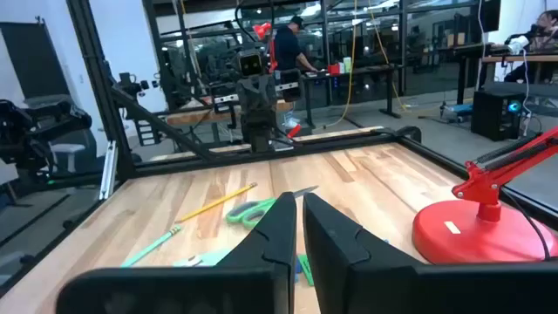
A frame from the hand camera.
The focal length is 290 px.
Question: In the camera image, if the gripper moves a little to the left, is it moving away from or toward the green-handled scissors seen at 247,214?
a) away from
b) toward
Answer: b

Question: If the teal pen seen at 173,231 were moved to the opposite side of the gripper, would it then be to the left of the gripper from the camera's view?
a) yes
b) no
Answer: b

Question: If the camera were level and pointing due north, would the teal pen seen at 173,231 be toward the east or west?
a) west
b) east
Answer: a

